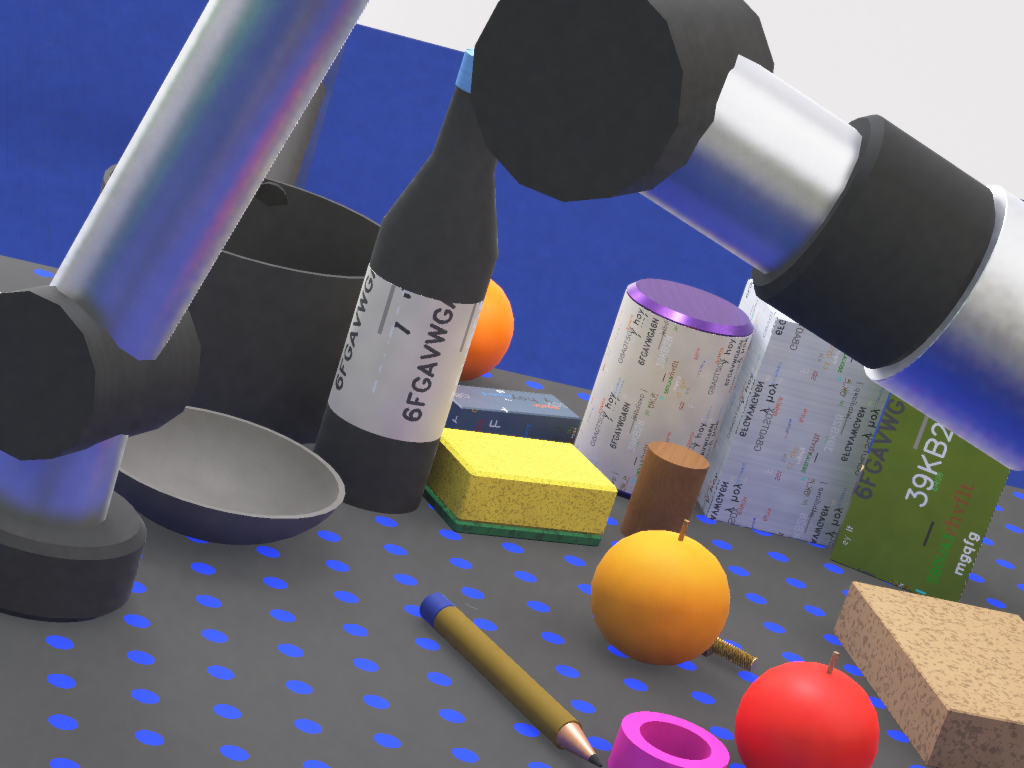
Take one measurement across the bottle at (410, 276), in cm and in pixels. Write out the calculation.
Actual span ~ 5.9 cm
Opposite edges: (369, 264), (484, 299)
Apparent span = sqrt((484 - 369)**2 + (299 - 264)**2) = 120 px
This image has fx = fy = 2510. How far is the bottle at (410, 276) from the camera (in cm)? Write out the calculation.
Depth = focal length * actual span / apparent span = 2510 * 5.9 / 120 = 123.4 cm
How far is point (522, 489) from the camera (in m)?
1.266
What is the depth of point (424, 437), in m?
1.249
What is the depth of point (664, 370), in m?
1.359
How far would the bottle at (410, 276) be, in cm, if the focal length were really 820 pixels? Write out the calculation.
Depth = focal length * actual span / apparent span = 820 * 5.9 / 120 = 40.3 cm
